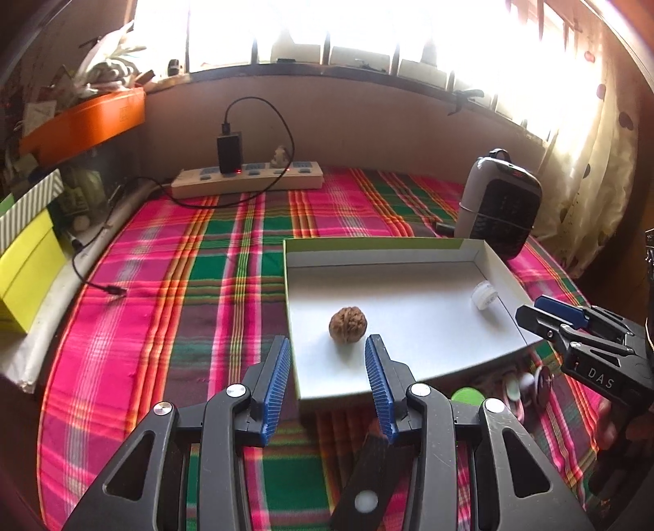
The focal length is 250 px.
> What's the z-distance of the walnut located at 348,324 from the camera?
7.0 in
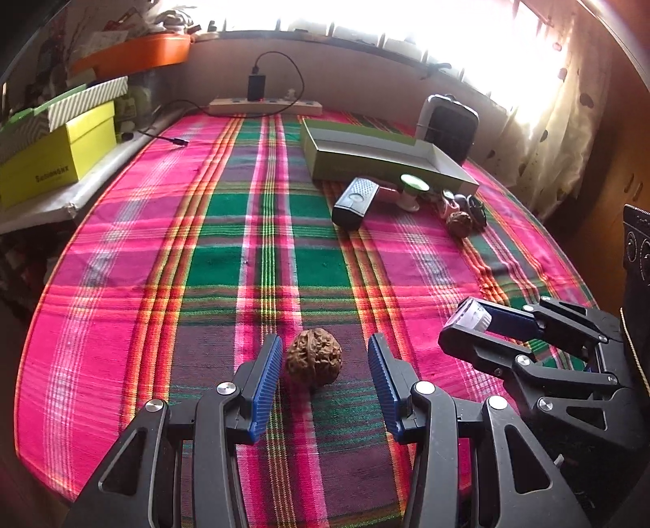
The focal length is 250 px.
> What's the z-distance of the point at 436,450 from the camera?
1.9 in
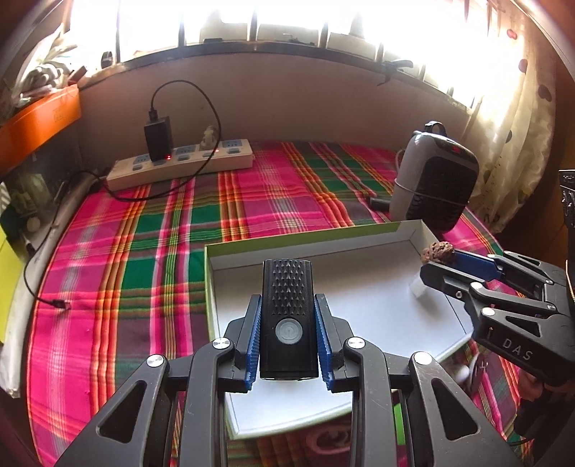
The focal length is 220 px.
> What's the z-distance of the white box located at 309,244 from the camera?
8.2 in
